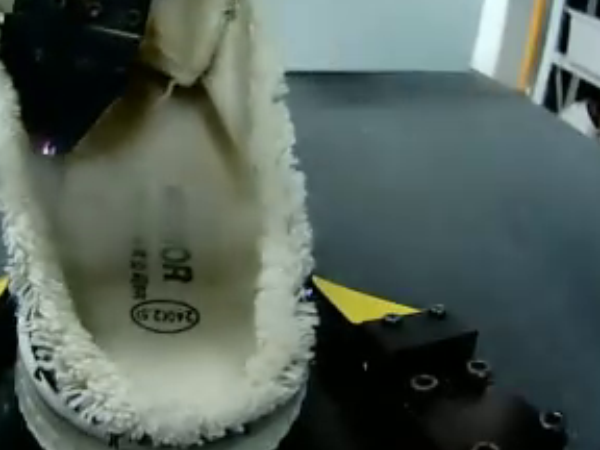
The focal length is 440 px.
(1) Am I right that point (x=65, y=423) is closer to the camera than point (x=303, y=107), or not? Write 1 for yes and 0 for no.
Solution: 1
(2) Distance of point (x=492, y=323) from the lens?
Solution: 16.1cm
(3) How much distance separates the camera from point (x=338, y=23)?
Solution: 36.5cm
(4) Please give distance of point (x=303, y=107) from point (x=165, y=3).
Solution: 18.5cm
(5) Is it more than 60cm from the camera to point (x=365, y=128)? Write 1 for yes and 0 for no.
Solution: 0
(6) Camera distance of point (x=165, y=3)?
Solution: 12.4cm
(7) What depth does the camera see point (x=53, y=442) at?
Solution: 7.6cm
(8) distance point (x=53, y=442) and point (x=365, y=128)
Solution: 26.2cm
